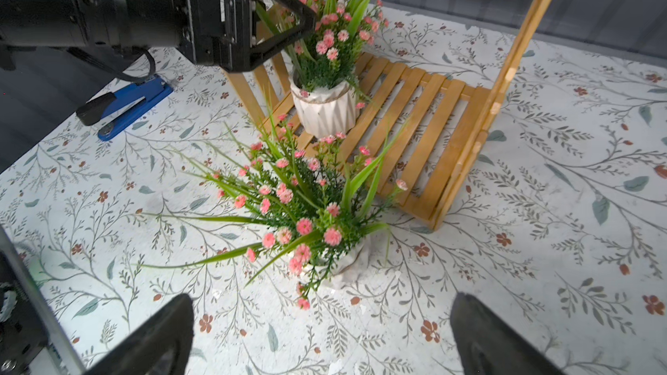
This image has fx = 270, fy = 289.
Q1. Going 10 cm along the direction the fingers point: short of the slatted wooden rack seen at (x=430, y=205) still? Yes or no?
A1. Yes.

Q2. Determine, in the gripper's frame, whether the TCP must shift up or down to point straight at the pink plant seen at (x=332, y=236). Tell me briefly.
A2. Go down.

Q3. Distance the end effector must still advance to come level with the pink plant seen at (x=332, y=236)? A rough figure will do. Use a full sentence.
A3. The pink plant seen at (x=332, y=236) lies ahead of the gripper tips, along the gripper axis, by 0.06 m.

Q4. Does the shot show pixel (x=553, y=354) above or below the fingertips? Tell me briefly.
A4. In the shot, pixel (x=553, y=354) is below the fingertips.

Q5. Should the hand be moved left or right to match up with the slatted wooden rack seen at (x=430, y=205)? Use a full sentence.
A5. To reach the slatted wooden rack seen at (x=430, y=205), the hand has to go right.

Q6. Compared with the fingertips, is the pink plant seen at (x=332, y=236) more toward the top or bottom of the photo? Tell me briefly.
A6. The pink plant seen at (x=332, y=236) is nearer the top of the photo than the fingertips.

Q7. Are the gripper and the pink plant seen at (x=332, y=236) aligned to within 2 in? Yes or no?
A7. Yes.

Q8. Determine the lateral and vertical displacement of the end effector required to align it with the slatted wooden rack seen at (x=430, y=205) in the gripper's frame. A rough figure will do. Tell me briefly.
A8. Go 0.12 m to the right and 0.10 m down.

